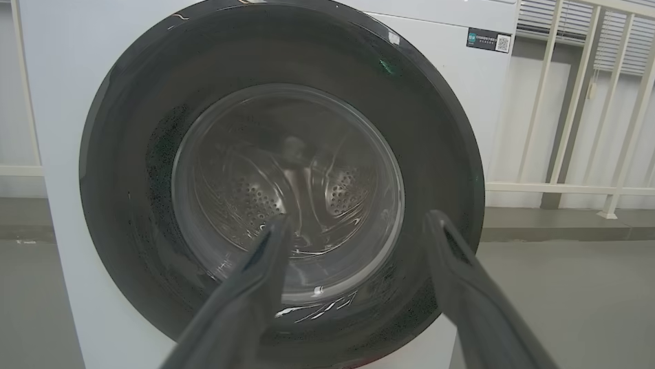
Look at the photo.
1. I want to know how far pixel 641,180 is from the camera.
Roughly 1.557 metres
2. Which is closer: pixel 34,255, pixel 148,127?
Pixel 148,127
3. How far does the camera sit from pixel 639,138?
Roughly 1.492 metres
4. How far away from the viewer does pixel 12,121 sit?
Roughly 1.267 metres
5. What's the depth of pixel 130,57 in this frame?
Roughly 0.386 metres
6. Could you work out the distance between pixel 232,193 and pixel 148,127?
Roughly 0.141 metres
